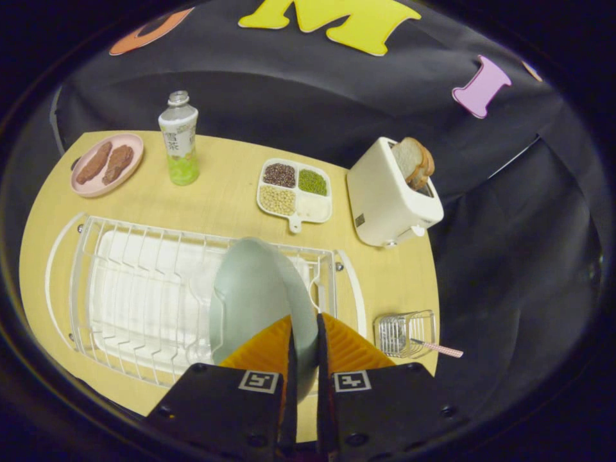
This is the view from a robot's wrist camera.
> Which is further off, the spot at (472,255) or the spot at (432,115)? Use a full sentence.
As for the spot at (472,255) and the spot at (432,115), the farther away is the spot at (472,255).
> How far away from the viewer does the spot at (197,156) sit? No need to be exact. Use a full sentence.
Judging by eye, the spot at (197,156) is 17 inches from the camera.
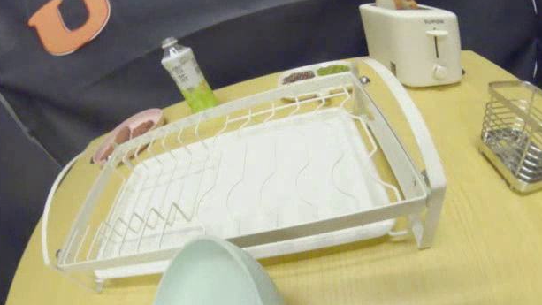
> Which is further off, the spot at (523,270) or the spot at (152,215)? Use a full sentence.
As for the spot at (523,270) and the spot at (152,215), the farther away is the spot at (152,215).
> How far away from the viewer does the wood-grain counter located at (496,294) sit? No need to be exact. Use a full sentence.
Judging by eye, the wood-grain counter located at (496,294) is 6 inches from the camera.
